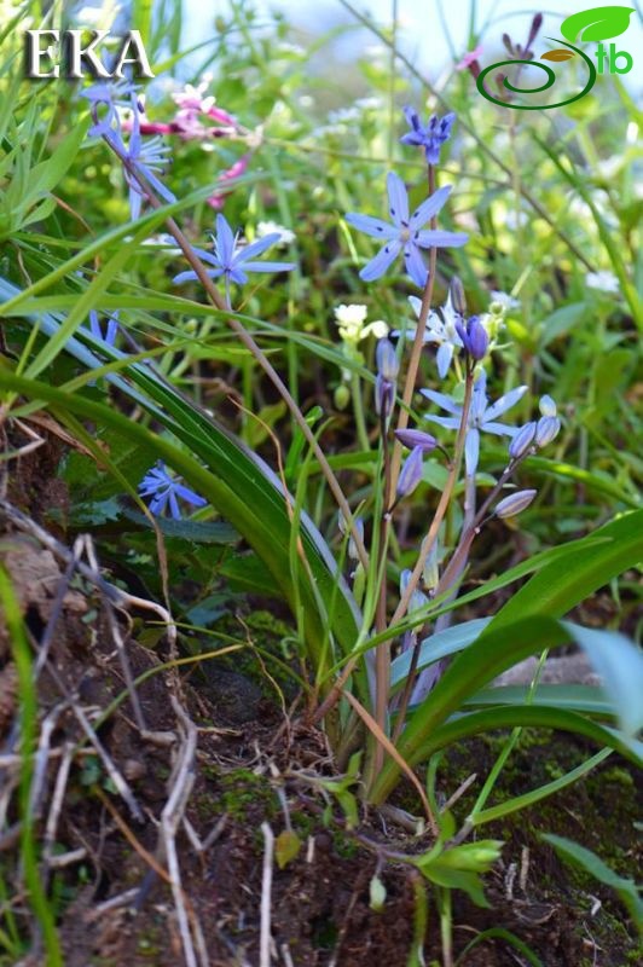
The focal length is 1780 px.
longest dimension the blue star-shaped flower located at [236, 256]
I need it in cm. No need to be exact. 2
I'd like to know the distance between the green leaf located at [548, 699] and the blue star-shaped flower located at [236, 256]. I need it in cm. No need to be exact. 10
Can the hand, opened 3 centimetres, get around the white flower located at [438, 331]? Yep.
